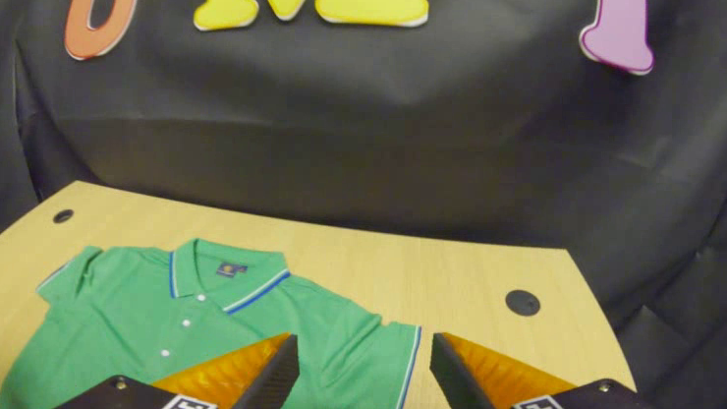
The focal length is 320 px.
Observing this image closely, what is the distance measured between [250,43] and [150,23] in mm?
216

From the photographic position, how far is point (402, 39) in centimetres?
35.1

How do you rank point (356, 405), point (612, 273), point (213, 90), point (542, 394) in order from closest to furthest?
point (542, 394), point (356, 405), point (213, 90), point (612, 273)

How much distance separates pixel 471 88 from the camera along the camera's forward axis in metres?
0.371

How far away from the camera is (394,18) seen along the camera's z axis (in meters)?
0.337

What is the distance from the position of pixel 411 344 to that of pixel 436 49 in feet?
1.326

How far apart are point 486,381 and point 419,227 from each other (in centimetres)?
43.8

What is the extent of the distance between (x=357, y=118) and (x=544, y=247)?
42.2cm

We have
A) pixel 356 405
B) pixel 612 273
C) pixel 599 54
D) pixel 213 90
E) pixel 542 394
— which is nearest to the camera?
pixel 542 394

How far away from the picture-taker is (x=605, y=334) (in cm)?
30.9

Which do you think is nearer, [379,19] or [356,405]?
[356,405]

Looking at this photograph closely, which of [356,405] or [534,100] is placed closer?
[356,405]

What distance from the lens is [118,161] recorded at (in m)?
0.504

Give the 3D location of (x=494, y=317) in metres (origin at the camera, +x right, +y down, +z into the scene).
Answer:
(0.169, 0.164, 0.358)

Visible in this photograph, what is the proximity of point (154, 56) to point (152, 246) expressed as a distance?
0.356 m

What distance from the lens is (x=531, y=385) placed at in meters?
0.080

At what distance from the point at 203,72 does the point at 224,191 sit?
236mm

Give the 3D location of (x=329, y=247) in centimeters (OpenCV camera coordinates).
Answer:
(-5.1, 7.3, 47.2)

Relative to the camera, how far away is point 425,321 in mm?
353

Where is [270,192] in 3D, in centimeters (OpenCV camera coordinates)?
(-15.5, -2.3, 51.1)

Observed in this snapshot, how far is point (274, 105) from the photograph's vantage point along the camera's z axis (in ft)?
1.370

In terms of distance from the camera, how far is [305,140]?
1.457 feet

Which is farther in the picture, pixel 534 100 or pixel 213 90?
pixel 213 90
